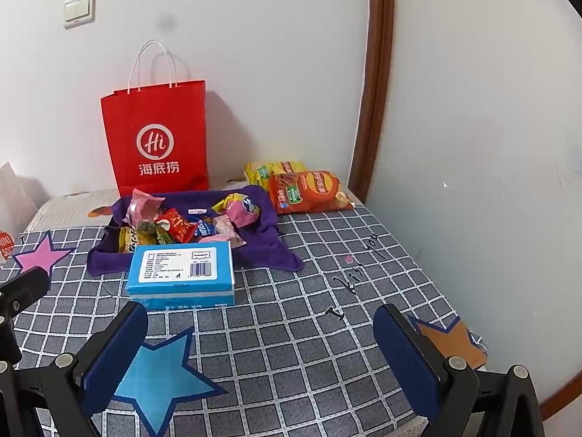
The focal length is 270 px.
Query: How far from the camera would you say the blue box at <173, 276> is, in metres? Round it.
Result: 0.35 metres, roughly.
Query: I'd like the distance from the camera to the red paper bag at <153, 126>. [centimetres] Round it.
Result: Around 50 centimetres.
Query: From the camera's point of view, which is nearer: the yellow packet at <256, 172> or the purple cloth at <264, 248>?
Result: I'd say the purple cloth.
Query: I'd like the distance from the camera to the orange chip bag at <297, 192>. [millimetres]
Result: It's about 588 millimetres away.
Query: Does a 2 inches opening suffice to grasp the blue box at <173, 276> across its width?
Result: no
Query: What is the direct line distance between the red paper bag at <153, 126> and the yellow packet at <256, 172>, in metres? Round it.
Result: Around 0.27 metres, point to point.
